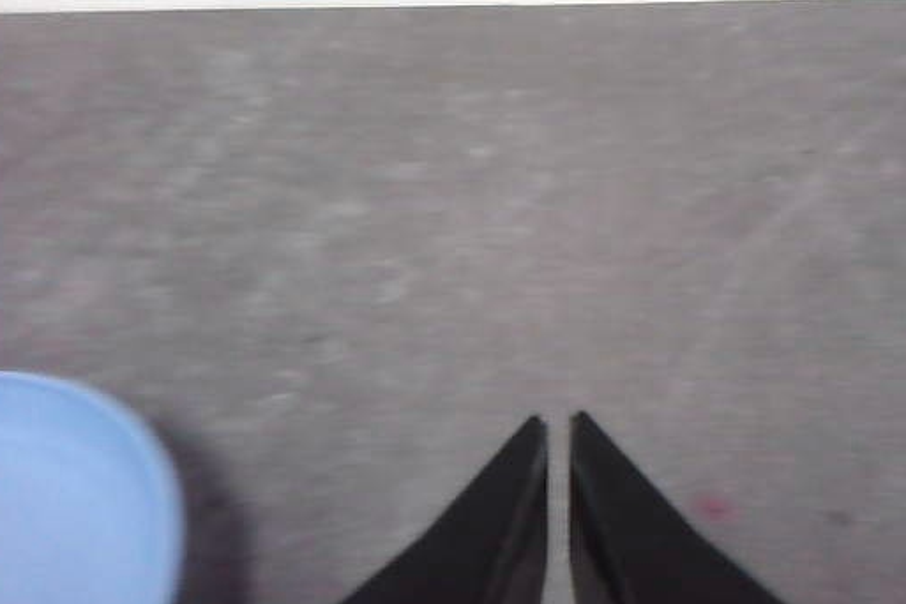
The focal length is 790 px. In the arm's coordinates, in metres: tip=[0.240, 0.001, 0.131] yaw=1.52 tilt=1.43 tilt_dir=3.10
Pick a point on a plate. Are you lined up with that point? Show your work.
Plate: pixel (55, 520)
Going straight down, the gripper lands: below the picture
Error right in the picture ≈ -0.161 m
Error up in the picture ≈ 0.080 m
Picture right, in the arm's axes = (cos(yaw), sin(yaw)) = (cos(1.52), sin(1.52)) = (0.051, 0.999)
Picture up, in the arm's axes = (-sin(yaw), cos(yaw)) = (-0.999, 0.051)
Move = error right × picture right + error up × picture up = -0.161 × (0.051, 0.999) + 0.080 × (-0.999, 0.051) = (-0.088, -0.157) m
New position = tip + move = (0.240, 0.001) + (-0.088, -0.157) = (0.152, -0.156) m
Length of the move = √((-0.088)² + (-0.157)²) = 0.180 m
Lined up (within 0.02 m)? 0.180 ≥ 0.02, so no
